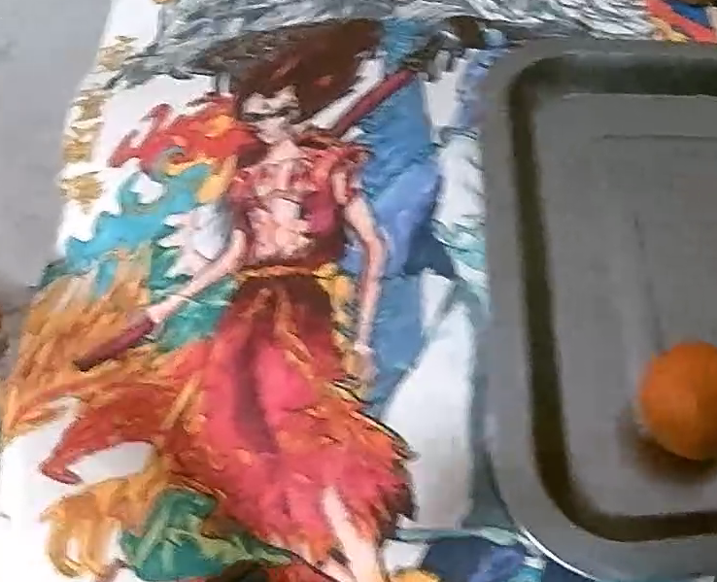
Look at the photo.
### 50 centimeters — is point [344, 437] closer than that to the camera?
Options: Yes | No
Yes

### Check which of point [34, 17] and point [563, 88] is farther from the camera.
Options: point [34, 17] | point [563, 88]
point [34, 17]

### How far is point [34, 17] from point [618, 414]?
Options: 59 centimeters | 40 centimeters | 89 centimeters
59 centimeters

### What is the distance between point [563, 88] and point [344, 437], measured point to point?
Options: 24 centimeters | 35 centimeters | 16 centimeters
16 centimeters

